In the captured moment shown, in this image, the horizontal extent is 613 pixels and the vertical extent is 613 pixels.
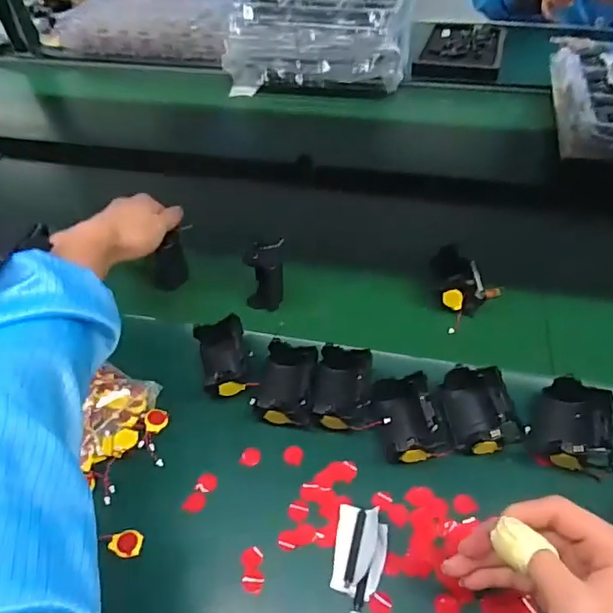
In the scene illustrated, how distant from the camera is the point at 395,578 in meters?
0.367

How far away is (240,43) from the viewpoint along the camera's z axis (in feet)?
3.075

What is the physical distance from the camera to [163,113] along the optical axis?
1.214 meters

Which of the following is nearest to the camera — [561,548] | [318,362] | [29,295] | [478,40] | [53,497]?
[53,497]

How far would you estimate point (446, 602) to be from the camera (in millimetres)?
353

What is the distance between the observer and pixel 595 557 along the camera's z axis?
10.88 inches

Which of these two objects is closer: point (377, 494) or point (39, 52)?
point (377, 494)

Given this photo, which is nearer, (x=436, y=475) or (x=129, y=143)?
(x=436, y=475)

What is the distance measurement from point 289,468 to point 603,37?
3.809ft

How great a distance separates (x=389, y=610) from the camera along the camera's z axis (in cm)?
35.2

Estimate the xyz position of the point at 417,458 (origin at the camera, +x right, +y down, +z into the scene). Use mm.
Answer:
(92, 127, 418)

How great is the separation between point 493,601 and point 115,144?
121.4 cm

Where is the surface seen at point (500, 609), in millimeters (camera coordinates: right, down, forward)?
(135, 211, 342)

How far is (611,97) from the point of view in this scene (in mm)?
746

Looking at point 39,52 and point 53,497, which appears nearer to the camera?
point 53,497

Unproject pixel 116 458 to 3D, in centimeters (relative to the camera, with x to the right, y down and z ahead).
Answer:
(-16.2, 13.0, 43.7)

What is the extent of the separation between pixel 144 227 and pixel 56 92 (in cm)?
83.5

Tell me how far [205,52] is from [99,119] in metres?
0.331

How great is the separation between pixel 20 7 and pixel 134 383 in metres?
0.924

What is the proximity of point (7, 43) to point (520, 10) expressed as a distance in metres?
1.075

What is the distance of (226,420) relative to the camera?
463 mm

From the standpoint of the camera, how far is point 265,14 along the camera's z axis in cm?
88.4

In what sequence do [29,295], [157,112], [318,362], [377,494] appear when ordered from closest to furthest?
[29,295] < [377,494] < [318,362] < [157,112]
